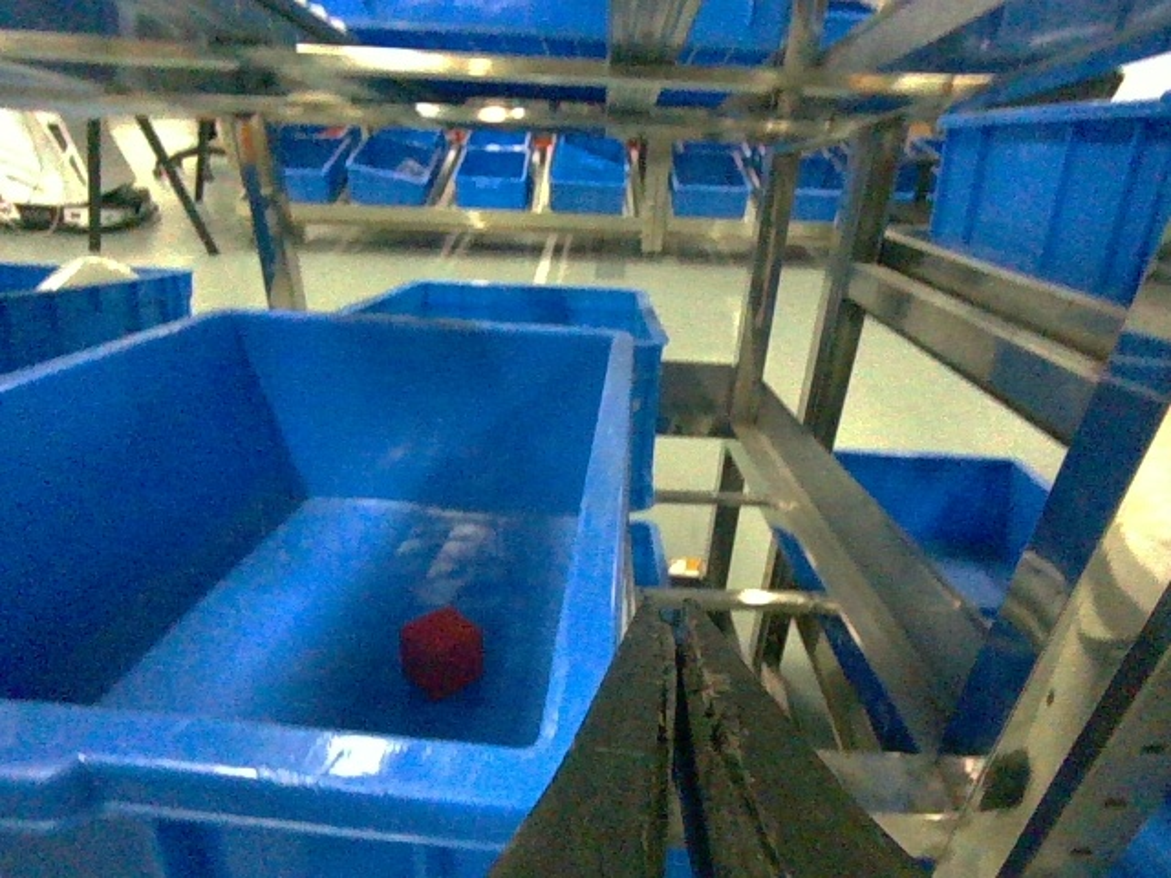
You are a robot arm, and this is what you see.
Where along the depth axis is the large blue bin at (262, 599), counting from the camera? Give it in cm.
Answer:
Approx. 51.8 centimetres.
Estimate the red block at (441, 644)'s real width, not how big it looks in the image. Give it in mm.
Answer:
Approx. 53 millimetres.
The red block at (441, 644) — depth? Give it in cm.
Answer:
Approx. 42.4 centimetres.
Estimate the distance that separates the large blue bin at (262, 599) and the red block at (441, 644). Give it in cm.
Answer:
Approx. 17.6 centimetres.
